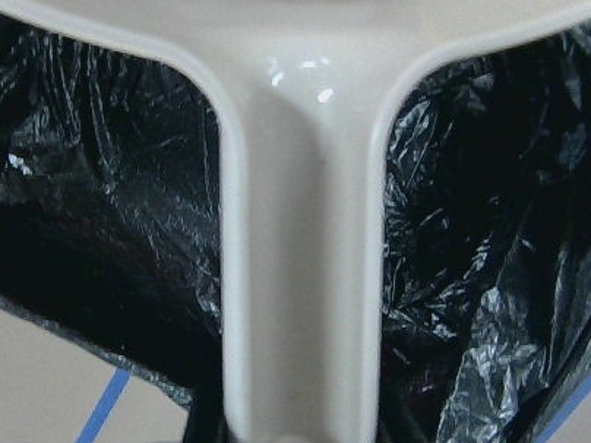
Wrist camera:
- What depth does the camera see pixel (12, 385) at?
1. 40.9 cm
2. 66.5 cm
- 1
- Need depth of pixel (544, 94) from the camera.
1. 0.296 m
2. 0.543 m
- 1
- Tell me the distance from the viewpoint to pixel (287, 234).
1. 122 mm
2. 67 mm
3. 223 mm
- 1
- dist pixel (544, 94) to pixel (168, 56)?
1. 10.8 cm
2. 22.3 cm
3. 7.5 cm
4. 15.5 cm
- 2
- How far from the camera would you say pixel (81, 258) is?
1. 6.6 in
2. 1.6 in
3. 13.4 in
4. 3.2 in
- 3
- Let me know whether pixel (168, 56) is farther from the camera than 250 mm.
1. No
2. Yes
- 1
